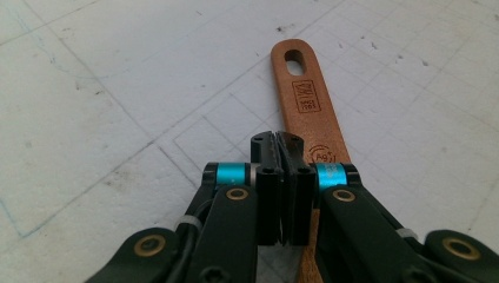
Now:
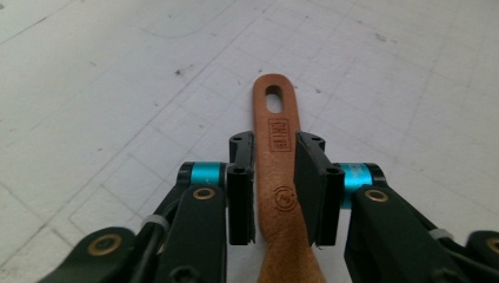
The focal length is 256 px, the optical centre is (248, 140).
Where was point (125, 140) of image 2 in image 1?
[227, 82]
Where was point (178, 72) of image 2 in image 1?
[279, 29]
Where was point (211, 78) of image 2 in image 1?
[312, 38]
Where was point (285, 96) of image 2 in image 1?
moved
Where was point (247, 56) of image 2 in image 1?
[349, 22]
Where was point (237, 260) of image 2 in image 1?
hidden
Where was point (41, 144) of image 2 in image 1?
[151, 74]
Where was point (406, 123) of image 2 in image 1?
out of view
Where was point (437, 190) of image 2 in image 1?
out of view
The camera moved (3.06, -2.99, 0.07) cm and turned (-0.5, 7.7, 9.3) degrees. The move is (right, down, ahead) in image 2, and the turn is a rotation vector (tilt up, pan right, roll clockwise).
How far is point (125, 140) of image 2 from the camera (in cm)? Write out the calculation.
Match in image 1: (227, 82)
Lens distortion: small
With the camera's turn undone = (227, 82) rotated by (0.5, -7.7, -9.3) degrees = (182, 85)
Parallax in x = 182 - 125 = 57 px
Pixels from centre = 182 - 248 = -66 px
Depth = (focal length * move right - pixels from centre * move ahead) / parallax = (256 * 3.06 - (-66) * 0.07) / 57 = (783.36 - (-4.62)) / 57 = 787.98 / 57 = 13.8 cm
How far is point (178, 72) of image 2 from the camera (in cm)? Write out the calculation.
Match in image 1: (279, 29)
Lens distortion: small
With the camera's turn undone = (279, 29) rotated by (0.5, -7.7, -9.3) degrees = (226, 26)
Parallax in x = 226 - 178 = 48 px
Pixels from centre = 226 - 248 = -22 px
Depth = (focal length * move right - pixels from centre * move ahead) / parallax = (256 * 3.06 - (-22) * 0.07) / 48 = (783.36 - (-1.54)) / 48 = 784.9 / 48 = 16.4 cm
